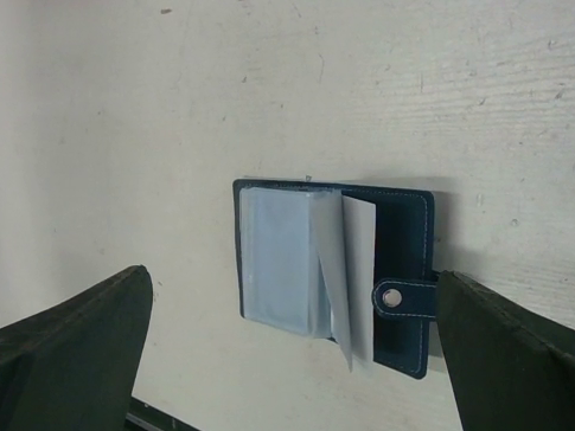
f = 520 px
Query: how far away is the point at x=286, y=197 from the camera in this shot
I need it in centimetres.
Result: Roughly 33.4 centimetres
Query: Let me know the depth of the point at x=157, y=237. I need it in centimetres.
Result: Roughly 44.6 centimetres
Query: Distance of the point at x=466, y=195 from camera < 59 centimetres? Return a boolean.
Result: True
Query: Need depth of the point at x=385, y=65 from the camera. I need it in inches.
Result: Roughly 11.6 inches
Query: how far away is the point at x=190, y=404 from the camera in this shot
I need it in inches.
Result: Roughly 17.6 inches
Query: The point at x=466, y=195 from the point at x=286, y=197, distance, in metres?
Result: Roughly 0.113 metres
